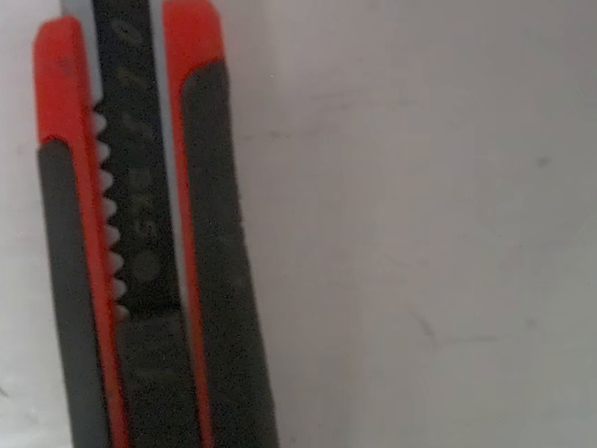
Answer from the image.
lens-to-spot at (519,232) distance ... 0.093 m
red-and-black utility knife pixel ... (145,271)
